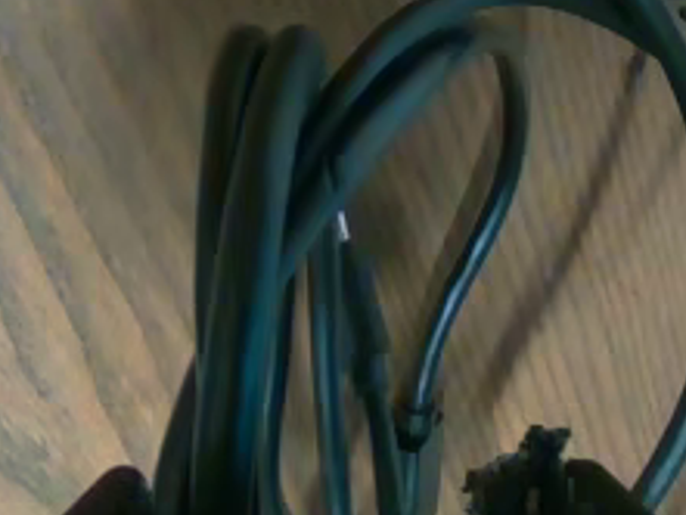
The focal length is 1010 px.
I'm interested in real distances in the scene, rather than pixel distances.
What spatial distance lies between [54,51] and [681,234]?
146 mm

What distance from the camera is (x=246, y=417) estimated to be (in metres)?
0.083

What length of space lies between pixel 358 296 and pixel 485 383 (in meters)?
0.044

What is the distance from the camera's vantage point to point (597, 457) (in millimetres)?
246

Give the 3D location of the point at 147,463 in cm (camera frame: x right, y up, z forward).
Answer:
(-3.6, -3.7, 18.8)

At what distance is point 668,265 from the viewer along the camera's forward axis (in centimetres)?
23.1

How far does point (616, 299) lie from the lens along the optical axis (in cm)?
22.7

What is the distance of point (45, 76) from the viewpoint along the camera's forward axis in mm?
153

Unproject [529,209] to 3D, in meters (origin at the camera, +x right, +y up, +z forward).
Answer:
(0.038, 0.010, 0.206)

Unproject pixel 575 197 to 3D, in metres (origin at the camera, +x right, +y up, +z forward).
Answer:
(0.049, 0.013, 0.210)

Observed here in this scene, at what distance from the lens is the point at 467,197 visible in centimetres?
19.7

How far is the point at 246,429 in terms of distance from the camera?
0.083 meters

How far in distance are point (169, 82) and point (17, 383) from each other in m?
0.057

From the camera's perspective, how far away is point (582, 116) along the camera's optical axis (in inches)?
7.97

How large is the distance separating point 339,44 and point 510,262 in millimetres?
63

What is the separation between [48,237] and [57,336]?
0.059 ft

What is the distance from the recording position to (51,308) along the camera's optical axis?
168 millimetres
